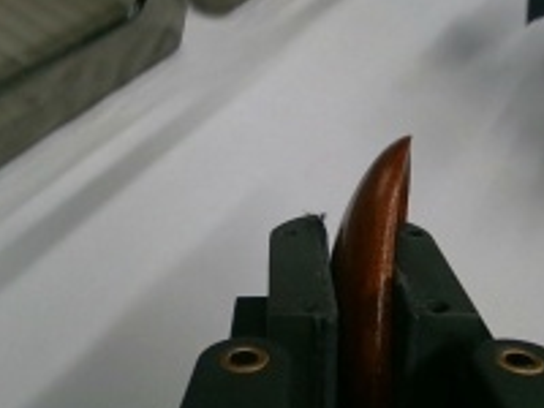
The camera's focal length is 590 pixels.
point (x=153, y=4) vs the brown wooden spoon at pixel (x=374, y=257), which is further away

point (x=153, y=4)

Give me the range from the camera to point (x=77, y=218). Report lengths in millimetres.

183

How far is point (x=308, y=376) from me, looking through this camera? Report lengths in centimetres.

7.8

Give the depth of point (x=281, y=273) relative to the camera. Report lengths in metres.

0.088

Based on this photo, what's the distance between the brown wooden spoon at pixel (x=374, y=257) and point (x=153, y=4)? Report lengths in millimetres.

149

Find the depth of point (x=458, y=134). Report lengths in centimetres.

25.8

